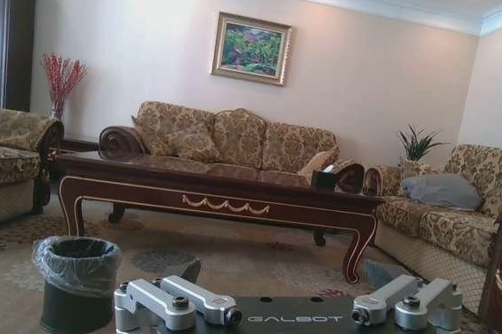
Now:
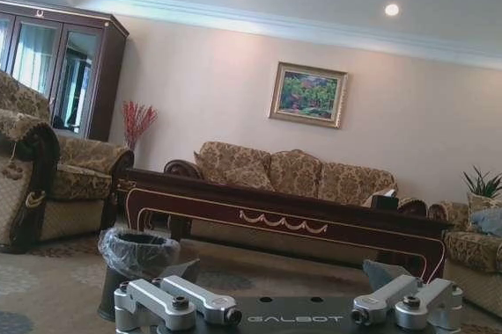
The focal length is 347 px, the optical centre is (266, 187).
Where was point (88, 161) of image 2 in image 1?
[9, 137]
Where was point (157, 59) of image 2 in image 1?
[79, 3]
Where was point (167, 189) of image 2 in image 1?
[104, 176]
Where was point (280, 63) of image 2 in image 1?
[221, 14]
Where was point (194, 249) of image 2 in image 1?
[138, 222]
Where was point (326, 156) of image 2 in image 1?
[270, 116]
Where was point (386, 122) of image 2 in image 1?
[329, 80]
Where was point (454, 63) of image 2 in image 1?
[396, 19]
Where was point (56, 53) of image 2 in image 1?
out of view
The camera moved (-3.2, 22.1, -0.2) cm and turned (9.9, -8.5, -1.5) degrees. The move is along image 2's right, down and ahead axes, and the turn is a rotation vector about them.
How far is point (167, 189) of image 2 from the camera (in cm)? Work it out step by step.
Match in image 1: (104, 176)
Lens distortion: small
Without the rotation = (104, 176) rotated by (-9.9, 8.5, 1.5) degrees = (162, 232)
Parallax in y = 232 − 189 = 43 px
Pixels from centre = 232 − 187 = 45 px
Depth = (focal length × move down − pixels from centre × move ahead) / parallax = (347 × 22.1 − 45 × (-0.2)) / 43 = (7668.7 − (-9)) / 43 = 7677.7 / 43 = 178.6 cm
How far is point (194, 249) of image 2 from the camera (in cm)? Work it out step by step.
Match in image 1: (138, 222)
Lens distortion: small
Without the rotation = (138, 222) rotated by (-9.9, 8.5, 1.5) degrees = (189, 279)
Parallax in y = 279 − 249 = 30 px
Pixels from centre = 279 − 187 = 92 px
Depth = (focal length × move down − pixels from centre × move ahead) / parallax = (347 × 22.1 − 92 × (-0.2)) / 30 = (7668.7 − (-18.4)) / 30 = 7687.1 / 30 = 256.2 cm
